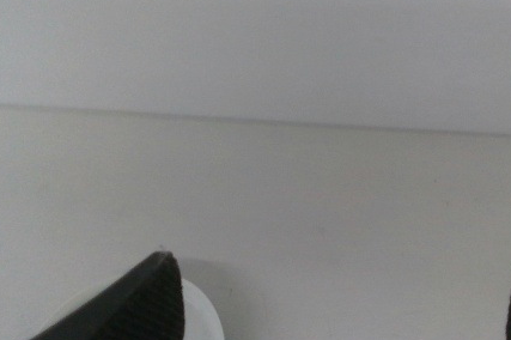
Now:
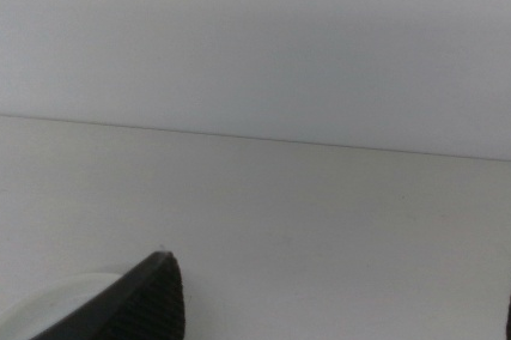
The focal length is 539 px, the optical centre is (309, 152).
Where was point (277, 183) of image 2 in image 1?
[306, 170]
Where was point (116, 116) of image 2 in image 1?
[144, 108]
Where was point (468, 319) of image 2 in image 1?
[505, 303]
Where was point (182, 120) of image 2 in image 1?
[209, 109]
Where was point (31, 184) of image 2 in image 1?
[68, 181]
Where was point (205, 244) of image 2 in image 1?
[240, 235]
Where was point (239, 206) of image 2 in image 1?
[271, 195]
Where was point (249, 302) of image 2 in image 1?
[287, 292]
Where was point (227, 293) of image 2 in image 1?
[266, 284]
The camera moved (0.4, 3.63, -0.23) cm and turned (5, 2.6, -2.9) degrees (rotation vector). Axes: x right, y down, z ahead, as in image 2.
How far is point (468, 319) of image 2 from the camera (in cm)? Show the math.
Match in image 1: (505, 303)
Lens distortion: small
Without the rotation = (505, 303) rotated by (-5, -2.6, 2.9) degrees = (474, 362)
Shift in y = 362 - 319 = 43 px
Pixels from centre = 362 - 152 = 210 px
Depth = (focal length * move down - pixels from centre * move ahead) / shift = (539 * 3.63 - 210 * (-0.23)) / 43 = (1956.57 - (-48.3)) / 43 = 2004.87 / 43 = 46.6 cm
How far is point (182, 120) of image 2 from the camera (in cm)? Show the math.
Match in image 1: (209, 109)
Lens distortion: small
Without the rotation = (209, 109) rotated by (-5, -2.6, 2.9) degrees = (185, 150)
Shift in y = 150 - 120 = 30 px
Pixels from centre = 150 - 152 = -2 px
Depth = (focal length * move down - pixels from centre * move ahead) / shift = (539 * 3.63 - (-2) * (-0.23)) / 30 = (1956.57 - 0.46) / 30 = 1956.11 / 30 = 65.2 cm
